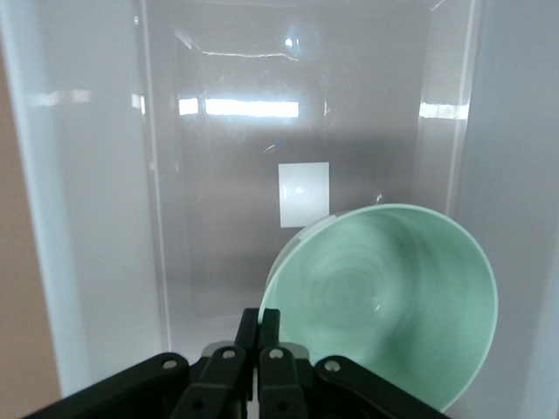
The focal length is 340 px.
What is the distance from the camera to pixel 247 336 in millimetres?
134

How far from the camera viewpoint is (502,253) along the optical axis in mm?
197

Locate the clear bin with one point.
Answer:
[88,219]

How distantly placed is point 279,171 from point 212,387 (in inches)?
6.48

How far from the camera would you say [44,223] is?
0.242 meters

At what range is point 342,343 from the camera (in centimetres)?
21.6

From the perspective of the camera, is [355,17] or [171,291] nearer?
[355,17]

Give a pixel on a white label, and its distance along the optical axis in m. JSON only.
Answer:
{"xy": [302, 194], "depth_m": 0.241}

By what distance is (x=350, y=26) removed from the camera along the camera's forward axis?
8.52 inches

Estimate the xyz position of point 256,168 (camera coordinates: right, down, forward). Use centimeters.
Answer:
(-1.8, -3.2, 23.7)

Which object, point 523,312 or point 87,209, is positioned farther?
point 87,209

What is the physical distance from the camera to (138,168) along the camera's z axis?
0.231 meters

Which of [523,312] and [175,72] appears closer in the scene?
[523,312]

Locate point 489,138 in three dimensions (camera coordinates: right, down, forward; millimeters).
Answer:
(130, -47, 210)

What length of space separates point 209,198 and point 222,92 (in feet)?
0.239

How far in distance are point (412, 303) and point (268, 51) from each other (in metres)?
0.184

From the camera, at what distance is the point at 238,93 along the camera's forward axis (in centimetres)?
22.6

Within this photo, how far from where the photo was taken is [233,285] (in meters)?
0.256

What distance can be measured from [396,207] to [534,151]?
85 millimetres
